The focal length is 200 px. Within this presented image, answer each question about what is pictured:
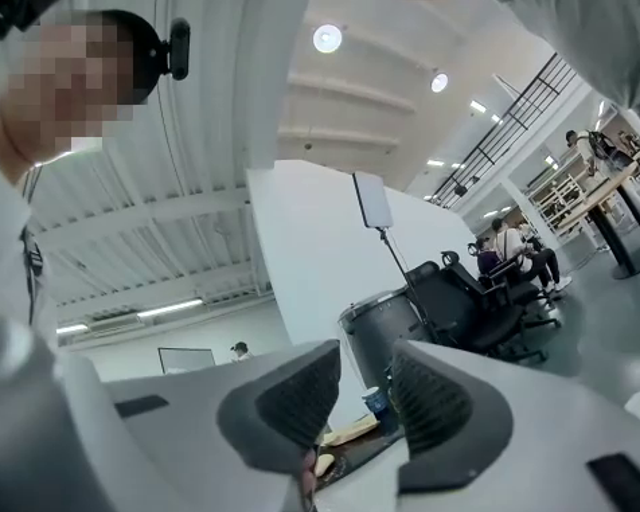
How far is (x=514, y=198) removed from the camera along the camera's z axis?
11.678 ft

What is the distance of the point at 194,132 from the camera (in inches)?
55.96

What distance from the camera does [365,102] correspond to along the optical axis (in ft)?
14.953

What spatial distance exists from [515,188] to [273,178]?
5.639 meters

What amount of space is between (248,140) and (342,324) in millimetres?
1709

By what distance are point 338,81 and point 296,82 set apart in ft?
3.286

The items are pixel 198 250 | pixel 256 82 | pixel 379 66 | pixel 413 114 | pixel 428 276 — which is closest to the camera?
pixel 256 82

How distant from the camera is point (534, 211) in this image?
3.154 m

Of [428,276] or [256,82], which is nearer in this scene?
[256,82]

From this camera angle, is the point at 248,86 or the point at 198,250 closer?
the point at 248,86

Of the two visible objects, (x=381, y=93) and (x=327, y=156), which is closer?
(x=381, y=93)

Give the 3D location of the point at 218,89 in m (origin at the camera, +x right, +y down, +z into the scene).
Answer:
(-0.798, -1.172, 1.182)

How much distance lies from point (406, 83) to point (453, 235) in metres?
4.507

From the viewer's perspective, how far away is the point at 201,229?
2535 millimetres

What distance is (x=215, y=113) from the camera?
1.349 meters

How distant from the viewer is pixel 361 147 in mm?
5929

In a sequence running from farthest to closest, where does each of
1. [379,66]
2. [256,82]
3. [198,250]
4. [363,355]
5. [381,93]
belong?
[381,93] > [379,66] > [198,250] > [363,355] > [256,82]

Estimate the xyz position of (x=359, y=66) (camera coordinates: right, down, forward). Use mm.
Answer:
(707, -4422, 3572)

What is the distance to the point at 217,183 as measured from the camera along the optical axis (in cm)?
199.8

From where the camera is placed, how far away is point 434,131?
16.503 ft

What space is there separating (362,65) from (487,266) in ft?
16.652

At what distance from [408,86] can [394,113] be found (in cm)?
92.7

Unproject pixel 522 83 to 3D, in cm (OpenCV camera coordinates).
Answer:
(489.0, -444.0, 247.0)
